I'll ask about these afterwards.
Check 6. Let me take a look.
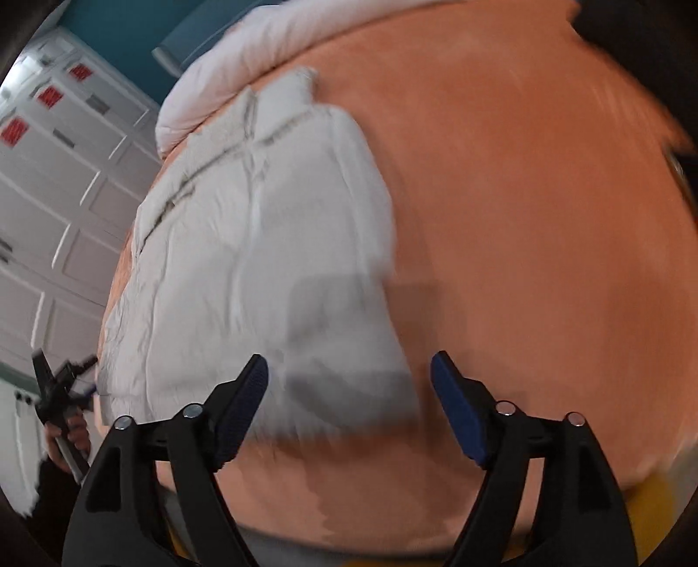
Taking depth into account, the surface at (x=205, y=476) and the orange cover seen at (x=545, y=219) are 18.4 cm apart.
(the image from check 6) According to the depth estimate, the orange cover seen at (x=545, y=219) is 11.9 cm from the camera.
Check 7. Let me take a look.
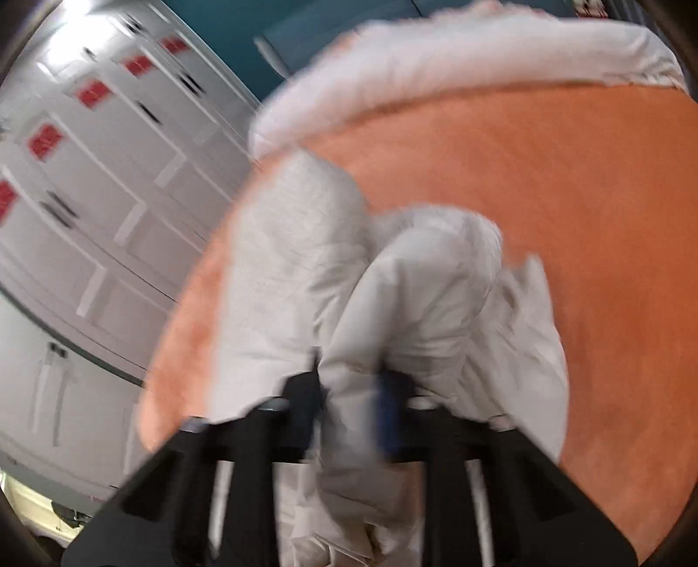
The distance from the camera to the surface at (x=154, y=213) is 107.6 cm.
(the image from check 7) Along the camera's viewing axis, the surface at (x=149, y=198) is 104.6 cm out.
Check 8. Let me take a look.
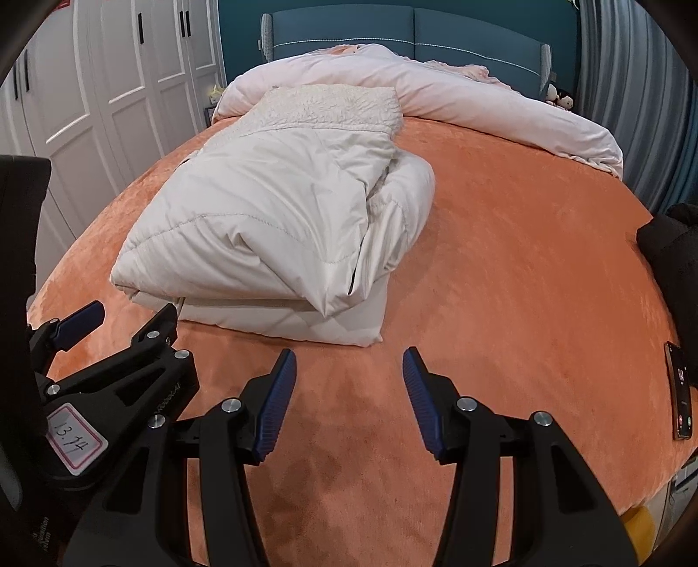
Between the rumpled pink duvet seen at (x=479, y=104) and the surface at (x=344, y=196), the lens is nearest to the surface at (x=344, y=196).
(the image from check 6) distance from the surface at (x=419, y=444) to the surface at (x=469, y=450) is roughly 5.2 cm
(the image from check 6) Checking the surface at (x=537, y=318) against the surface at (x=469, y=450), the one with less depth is the surface at (x=469, y=450).
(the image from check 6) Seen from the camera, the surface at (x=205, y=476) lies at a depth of 4.3 cm.
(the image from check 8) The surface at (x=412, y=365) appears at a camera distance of 10.6 cm.
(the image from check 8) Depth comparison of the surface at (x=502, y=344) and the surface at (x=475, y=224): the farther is the surface at (x=475, y=224).
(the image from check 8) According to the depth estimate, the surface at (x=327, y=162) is 17.8 cm from the camera.
